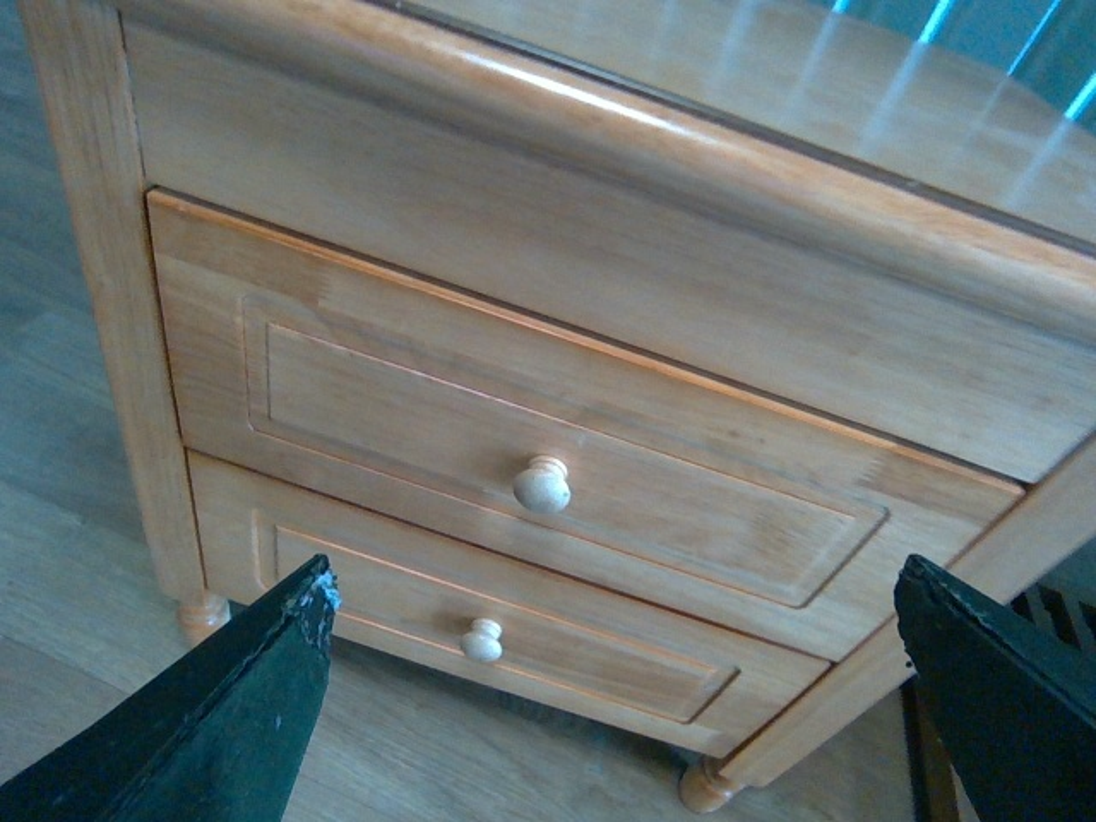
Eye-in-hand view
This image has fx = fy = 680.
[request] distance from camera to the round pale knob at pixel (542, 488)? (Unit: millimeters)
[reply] Estimated at 294 mm.
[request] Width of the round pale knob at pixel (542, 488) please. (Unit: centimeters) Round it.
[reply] Somewhere near 2 cm.
